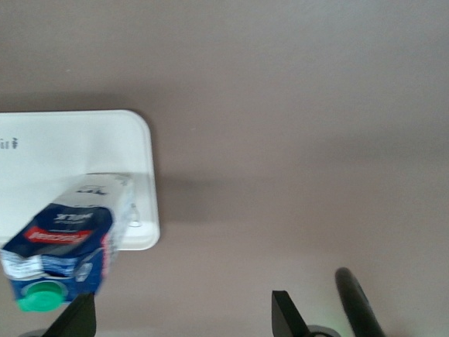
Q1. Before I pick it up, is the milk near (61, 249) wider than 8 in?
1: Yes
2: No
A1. 2

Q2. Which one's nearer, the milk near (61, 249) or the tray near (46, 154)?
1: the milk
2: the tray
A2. 1

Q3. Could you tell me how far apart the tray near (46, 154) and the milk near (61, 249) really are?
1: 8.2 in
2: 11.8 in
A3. 1

